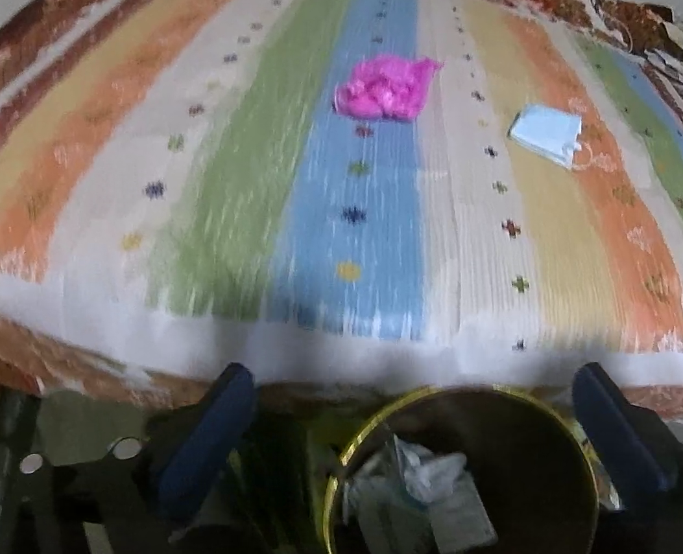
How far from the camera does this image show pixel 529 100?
49.2cm

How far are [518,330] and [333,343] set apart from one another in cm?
15.0

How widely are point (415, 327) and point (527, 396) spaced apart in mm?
131

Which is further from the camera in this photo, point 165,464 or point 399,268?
point 399,268

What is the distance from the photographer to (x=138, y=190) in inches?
13.21

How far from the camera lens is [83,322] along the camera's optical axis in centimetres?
29.2

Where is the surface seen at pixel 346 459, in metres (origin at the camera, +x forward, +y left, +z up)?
(0.287, 0.001, -0.141)

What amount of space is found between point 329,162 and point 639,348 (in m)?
0.361

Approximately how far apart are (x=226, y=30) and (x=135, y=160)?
30.3 cm

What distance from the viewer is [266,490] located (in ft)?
1.690

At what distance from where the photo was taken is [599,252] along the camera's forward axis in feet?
1.139

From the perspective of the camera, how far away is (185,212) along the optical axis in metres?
0.329

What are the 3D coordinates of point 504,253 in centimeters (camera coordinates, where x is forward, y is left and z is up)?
(33.0, -14.3, 2.1)

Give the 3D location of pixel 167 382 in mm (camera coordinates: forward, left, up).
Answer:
(367, 179, -106)

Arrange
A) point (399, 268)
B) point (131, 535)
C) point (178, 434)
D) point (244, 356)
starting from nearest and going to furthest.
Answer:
point (131, 535)
point (178, 434)
point (244, 356)
point (399, 268)

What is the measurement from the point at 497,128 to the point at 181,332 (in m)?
0.412

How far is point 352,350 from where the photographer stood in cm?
29.4

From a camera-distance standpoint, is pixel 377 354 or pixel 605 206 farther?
pixel 605 206

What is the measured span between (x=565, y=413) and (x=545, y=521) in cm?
12.5

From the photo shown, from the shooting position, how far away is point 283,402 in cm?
34.7

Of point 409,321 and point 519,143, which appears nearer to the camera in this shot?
point 409,321

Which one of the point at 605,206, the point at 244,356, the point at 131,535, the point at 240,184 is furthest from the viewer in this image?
the point at 605,206

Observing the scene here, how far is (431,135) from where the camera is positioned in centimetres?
41.2
